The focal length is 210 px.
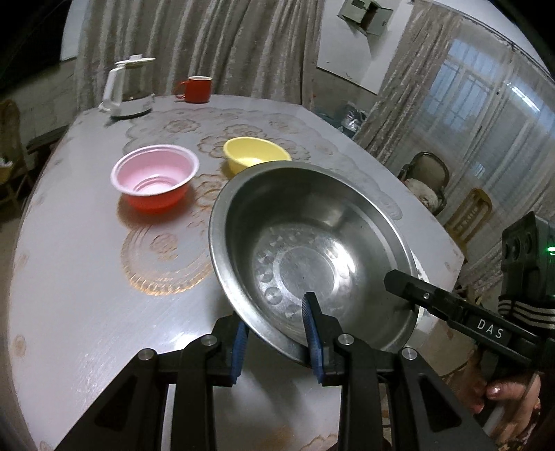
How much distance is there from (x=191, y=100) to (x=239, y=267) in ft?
2.158

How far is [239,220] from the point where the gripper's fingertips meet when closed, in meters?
0.060

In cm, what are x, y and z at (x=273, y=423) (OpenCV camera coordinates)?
(-0.2, 15.6, 13.6)

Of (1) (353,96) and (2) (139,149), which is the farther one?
(1) (353,96)

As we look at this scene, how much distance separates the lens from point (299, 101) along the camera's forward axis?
63.07 inches

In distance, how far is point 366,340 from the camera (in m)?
0.141

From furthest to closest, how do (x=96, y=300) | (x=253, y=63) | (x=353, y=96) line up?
(x=353, y=96), (x=253, y=63), (x=96, y=300)

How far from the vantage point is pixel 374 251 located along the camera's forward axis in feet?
0.638

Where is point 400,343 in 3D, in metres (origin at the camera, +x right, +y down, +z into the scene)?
(0.087, 0.071, 0.120)

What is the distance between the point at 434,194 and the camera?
160.1 centimetres

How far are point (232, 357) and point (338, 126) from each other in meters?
2.993

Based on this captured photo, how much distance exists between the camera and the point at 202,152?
0.362 meters

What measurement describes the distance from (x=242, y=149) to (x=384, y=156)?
243.2 centimetres

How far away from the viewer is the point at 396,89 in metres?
1.668

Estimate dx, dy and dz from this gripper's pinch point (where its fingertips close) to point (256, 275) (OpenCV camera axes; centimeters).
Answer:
(-1.5, -0.9, 3.2)

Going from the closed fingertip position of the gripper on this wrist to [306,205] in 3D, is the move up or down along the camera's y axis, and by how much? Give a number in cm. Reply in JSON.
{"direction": "up", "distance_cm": 7.0}

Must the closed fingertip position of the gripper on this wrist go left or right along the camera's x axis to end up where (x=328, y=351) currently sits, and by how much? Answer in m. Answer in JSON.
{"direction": "right", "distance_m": 0.020}

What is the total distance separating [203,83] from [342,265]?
0.667 meters

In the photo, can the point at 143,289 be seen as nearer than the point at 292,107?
Yes

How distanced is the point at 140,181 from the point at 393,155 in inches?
103.64

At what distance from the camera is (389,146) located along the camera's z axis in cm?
207.1

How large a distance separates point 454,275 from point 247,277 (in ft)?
1.678

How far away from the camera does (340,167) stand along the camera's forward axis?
0.496m

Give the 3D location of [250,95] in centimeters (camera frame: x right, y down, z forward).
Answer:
(-22.3, -130.5, 155.2)

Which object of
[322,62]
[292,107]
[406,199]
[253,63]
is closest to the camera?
[406,199]

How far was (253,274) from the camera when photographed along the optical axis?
0.531ft

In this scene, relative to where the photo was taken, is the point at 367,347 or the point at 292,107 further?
the point at 292,107
